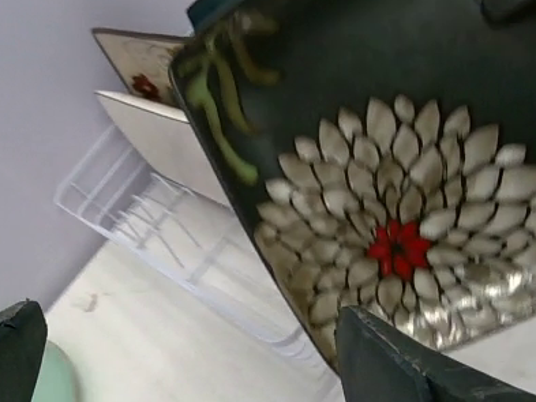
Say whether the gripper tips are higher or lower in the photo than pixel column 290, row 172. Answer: lower
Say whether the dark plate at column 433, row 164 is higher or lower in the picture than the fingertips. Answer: higher
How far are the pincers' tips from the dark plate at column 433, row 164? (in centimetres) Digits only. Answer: 16.4
